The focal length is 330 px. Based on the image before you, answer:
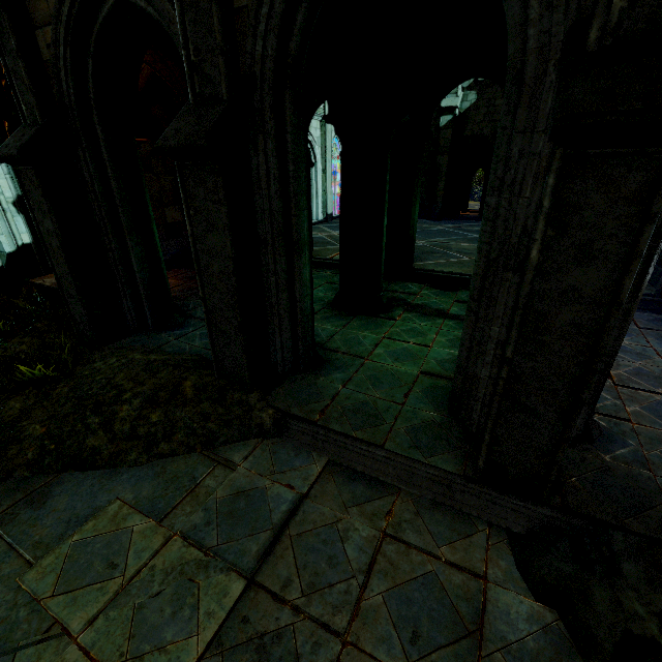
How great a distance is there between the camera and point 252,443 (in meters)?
3.73

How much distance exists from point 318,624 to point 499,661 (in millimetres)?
1169

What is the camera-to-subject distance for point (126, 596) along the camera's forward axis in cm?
241

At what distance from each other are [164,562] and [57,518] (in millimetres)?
1192

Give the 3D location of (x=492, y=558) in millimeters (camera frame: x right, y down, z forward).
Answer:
(1303, 1827, 2664)

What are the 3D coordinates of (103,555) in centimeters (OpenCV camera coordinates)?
(-182, 180, 265)

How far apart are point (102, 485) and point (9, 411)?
1.92 meters

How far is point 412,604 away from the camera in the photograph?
2393 mm

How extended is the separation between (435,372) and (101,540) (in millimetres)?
4064

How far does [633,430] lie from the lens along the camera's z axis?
3619 millimetres

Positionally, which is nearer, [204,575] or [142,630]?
[142,630]

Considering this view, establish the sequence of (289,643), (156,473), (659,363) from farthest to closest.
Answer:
(659,363)
(156,473)
(289,643)

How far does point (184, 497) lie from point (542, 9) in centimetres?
474

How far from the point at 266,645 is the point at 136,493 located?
1832mm

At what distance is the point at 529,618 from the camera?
7.50 ft

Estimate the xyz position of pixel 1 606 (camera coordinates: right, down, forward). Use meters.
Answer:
(-2.35, 1.96, 2.36)

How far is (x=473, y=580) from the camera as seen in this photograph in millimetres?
2518

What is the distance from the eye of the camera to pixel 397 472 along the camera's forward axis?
3.32 metres

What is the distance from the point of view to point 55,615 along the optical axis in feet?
7.54

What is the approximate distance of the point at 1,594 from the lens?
243 centimetres

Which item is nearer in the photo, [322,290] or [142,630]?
[142,630]

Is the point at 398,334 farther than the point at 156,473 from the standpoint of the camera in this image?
Yes

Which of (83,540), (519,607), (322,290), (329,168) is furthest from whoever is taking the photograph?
(329,168)
